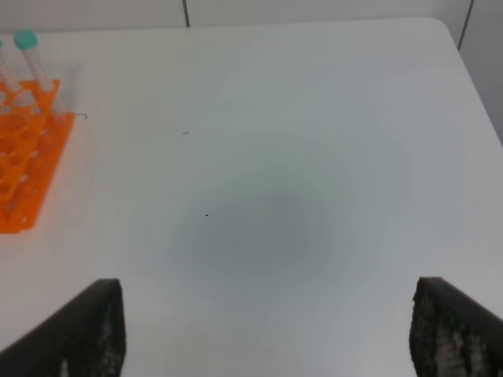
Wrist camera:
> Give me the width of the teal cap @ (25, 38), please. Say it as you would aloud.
Two centimetres
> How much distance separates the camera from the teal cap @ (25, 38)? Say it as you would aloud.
Forty-eight centimetres
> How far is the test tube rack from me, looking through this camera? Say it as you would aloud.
Forty-eight centimetres
